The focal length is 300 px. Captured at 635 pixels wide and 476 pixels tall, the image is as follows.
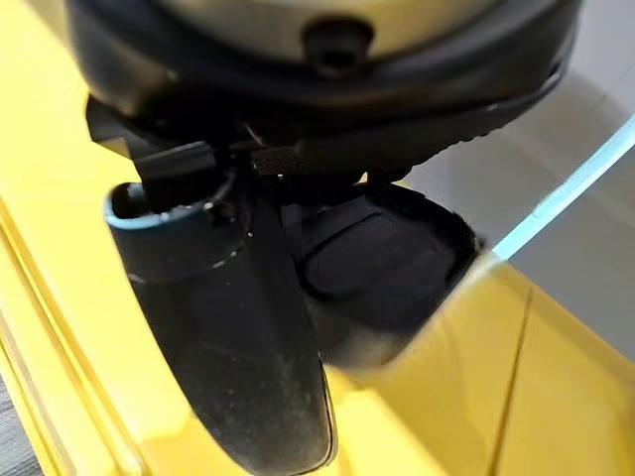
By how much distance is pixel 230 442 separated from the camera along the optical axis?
8.0 centimetres

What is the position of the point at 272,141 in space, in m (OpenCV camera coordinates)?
(-0.009, -0.021, 0.058)

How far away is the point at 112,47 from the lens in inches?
1.79

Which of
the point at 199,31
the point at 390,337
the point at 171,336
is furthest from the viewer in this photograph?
the point at 390,337

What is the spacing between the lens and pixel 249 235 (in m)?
0.057

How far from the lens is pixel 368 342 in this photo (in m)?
0.093

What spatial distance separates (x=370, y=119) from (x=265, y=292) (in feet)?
0.129

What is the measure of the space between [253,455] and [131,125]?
8.8 cm

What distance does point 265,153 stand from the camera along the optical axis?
0.061 m

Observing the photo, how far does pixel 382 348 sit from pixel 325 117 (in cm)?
7.4

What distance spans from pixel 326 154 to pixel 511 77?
3.3cm

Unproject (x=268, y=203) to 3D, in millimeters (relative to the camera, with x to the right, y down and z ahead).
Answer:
(-10, -9, 61)

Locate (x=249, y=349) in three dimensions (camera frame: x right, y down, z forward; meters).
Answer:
(-0.015, 0.023, 0.065)

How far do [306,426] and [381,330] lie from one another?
0.112ft

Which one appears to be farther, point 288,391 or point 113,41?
point 288,391

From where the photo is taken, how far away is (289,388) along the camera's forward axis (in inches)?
2.90

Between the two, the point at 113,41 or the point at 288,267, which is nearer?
the point at 113,41

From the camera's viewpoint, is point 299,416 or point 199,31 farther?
point 299,416

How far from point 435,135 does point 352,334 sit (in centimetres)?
6.2

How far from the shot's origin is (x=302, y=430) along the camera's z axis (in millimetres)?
83

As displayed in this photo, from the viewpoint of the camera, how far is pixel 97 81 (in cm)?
5.1

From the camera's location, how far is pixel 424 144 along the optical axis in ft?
0.201

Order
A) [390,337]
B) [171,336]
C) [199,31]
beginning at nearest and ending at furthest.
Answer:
[199,31], [171,336], [390,337]
